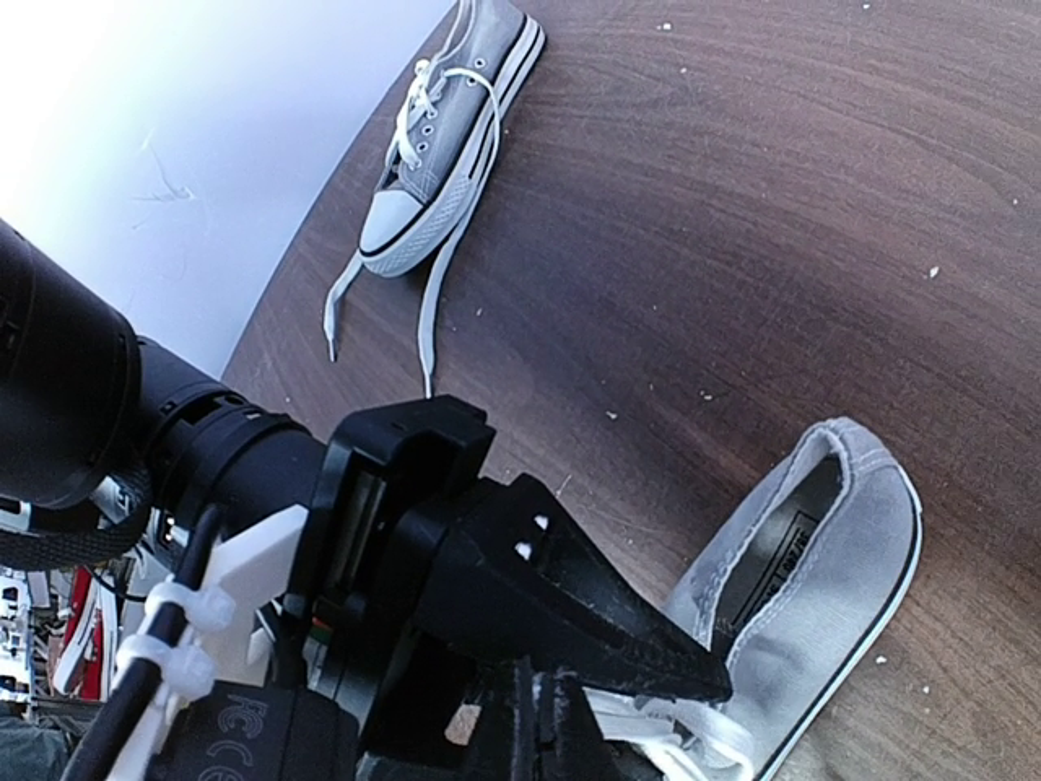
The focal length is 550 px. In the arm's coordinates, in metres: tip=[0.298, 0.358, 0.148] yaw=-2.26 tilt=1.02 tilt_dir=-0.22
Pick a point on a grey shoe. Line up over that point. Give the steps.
Grey shoe: at (801, 581)
Going straight down, the gripper lands at: (744, 643)
Gap right in the picture ≈ 0.034 m
Gap up in the picture ≈ 0.018 m
Picture right, in the arm's axes = (cos(yaw), sin(yaw)) = (cos(-2.26), sin(-2.26)) = (-0.636, -0.772)
Picture up, in the arm's axes = (-sin(yaw), cos(yaw)) = (0.772, -0.636)
Move = gap right · picture right + gap up · picture up = 0.034 · (-0.636, -0.772) + 0.018 · (0.772, -0.636) = (-0.008, -0.038) m
New position = tip + move = (0.298, 0.358) + (-0.008, -0.038) = (0.290, 0.320) m
Length of the move = √((-0.008)² + (-0.038)²) = 0.039 m
Lined up before the move (within 0.02 m)? 0.039 ≥ 0.02, so no
